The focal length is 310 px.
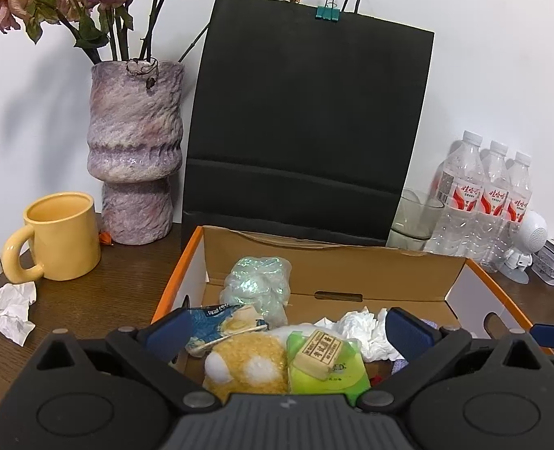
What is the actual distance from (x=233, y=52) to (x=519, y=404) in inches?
13.95

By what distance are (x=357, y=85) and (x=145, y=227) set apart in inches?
12.53

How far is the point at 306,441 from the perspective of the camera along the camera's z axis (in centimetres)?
4.5

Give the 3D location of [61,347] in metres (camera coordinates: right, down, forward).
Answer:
(-0.069, 0.038, 0.073)

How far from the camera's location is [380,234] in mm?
364

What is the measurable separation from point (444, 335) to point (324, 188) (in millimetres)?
269

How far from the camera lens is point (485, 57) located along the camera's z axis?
36.0cm

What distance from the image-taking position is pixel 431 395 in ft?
0.17

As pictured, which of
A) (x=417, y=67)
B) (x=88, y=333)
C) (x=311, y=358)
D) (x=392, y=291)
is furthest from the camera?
(x=392, y=291)

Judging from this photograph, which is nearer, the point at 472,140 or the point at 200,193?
the point at 200,193

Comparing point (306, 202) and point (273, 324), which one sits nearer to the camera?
point (273, 324)

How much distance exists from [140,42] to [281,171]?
1.024ft

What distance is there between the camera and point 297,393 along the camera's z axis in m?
0.15

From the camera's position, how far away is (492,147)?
400 mm

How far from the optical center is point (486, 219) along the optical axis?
41.8 cm

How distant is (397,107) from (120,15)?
0.32 meters

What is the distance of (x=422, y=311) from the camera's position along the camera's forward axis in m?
0.34

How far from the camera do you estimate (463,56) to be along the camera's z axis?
0.37 metres

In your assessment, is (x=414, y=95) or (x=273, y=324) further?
(x=414, y=95)

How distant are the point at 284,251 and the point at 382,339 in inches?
5.42

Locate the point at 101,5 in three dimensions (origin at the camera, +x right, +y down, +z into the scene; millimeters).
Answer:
(-181, -225, 211)

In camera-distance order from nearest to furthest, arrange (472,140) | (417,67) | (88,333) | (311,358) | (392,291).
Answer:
(311,358)
(88,333)
(417,67)
(392,291)
(472,140)

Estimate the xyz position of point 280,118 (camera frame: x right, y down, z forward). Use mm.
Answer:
(4, -117, 322)
